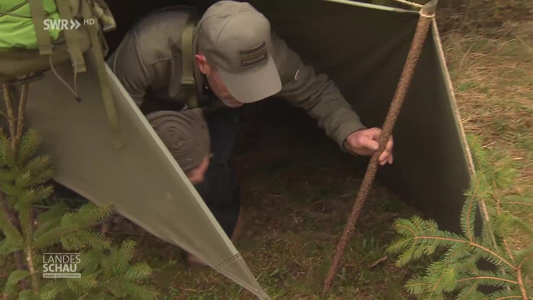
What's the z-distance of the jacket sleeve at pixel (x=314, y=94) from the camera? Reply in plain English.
The camera sees the jacket sleeve at pixel (x=314, y=94) at a depth of 234 centimeters.
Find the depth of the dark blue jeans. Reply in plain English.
The camera is separated from the dark blue jeans by 253 centimeters.
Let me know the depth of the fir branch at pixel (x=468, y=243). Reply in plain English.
Relative to the camera, the fir branch at pixel (x=468, y=243) sits at a depth of 186 centimeters.
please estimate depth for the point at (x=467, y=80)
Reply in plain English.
Relative to the camera, the point at (x=467, y=80) sits at a depth of 296 centimeters.
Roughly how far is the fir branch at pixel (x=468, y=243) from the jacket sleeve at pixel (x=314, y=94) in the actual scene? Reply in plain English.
Measured point to point, the fir branch at pixel (x=468, y=243) and the jacket sleeve at pixel (x=314, y=94) are 73 centimeters apart.
